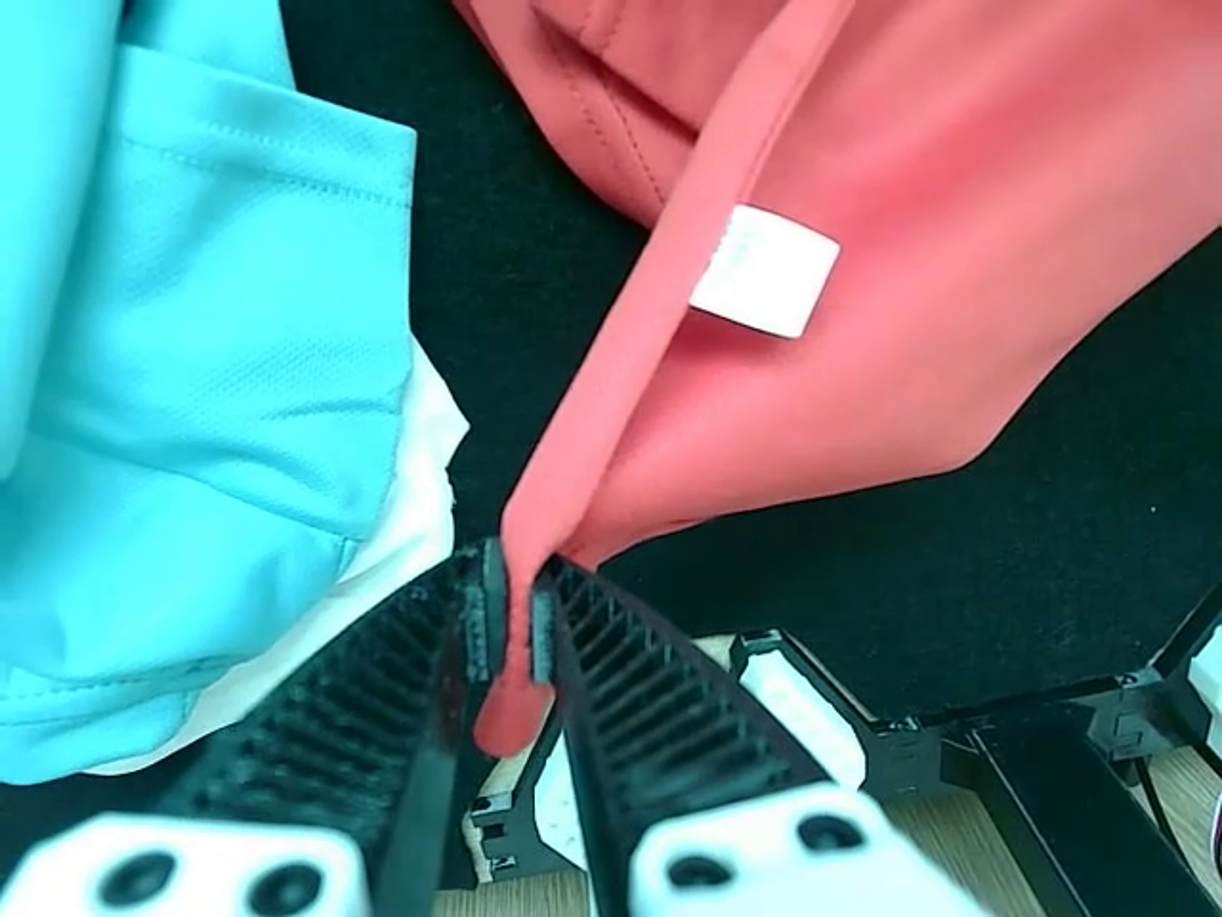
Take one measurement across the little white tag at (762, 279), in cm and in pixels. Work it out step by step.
True size ≈ 1.9 cm
Opposite edges: (743, 325), (787, 221)
Size in pixels = √((787 - 743)² + (325 - 221)²) = 113 px
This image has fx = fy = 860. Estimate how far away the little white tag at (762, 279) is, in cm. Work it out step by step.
Depth = focal length × true size / size in pixels = 860 × 1.9 / 113 = 14.5 cm
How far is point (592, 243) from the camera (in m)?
0.207
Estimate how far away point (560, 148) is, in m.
0.190
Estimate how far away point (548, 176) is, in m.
0.199
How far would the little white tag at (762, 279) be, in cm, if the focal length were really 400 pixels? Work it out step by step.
Depth = focal length × true size / size in pixels = 400 × 1.9 / 113 = 6.7 cm
